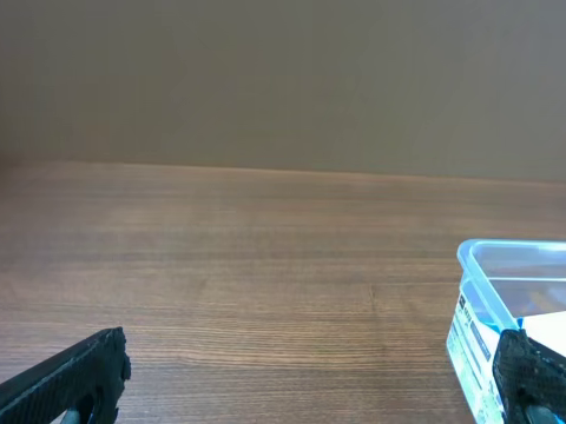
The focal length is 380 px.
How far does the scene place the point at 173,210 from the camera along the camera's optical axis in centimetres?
50.5

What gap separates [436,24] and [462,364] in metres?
0.441

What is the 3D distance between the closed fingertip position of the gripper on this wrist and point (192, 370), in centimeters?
22.8

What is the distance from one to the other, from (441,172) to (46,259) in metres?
0.556

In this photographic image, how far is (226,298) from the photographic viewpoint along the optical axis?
0.362 meters

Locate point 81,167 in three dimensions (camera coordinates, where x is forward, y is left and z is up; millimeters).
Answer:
(612, 308, 68)

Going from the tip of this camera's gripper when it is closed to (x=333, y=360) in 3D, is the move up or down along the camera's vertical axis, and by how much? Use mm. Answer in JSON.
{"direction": "down", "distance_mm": 84}

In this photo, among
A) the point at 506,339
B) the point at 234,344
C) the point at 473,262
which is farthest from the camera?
the point at 234,344

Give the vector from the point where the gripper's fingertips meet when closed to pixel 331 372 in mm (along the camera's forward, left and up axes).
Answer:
(195, -31, -89)

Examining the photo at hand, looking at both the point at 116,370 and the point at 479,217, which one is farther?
the point at 479,217

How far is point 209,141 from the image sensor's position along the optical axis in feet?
1.991

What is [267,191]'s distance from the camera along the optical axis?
0.555m

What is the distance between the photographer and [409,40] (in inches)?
20.20

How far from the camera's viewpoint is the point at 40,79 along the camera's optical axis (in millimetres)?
572

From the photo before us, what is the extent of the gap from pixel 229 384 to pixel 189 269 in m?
0.146

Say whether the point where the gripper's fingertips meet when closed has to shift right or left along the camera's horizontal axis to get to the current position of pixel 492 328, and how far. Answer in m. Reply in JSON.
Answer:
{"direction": "right", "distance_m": 0.117}

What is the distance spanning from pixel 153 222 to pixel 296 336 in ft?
0.810

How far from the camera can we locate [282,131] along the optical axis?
592 millimetres

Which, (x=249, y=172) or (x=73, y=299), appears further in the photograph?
(x=249, y=172)

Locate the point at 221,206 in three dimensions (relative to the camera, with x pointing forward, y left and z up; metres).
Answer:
(0.514, 0.081, 0.007)

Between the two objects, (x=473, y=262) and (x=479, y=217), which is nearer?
(x=473, y=262)

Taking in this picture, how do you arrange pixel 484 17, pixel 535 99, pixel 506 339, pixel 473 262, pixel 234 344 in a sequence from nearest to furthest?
1. pixel 506 339
2. pixel 473 262
3. pixel 234 344
4. pixel 484 17
5. pixel 535 99

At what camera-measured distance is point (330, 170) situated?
622mm

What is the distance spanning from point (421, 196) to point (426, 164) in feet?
0.262

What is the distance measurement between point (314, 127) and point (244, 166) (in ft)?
0.425

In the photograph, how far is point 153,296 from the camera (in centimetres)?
36.3

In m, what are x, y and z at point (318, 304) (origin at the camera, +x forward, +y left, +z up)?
(0.356, -0.034, -0.086)
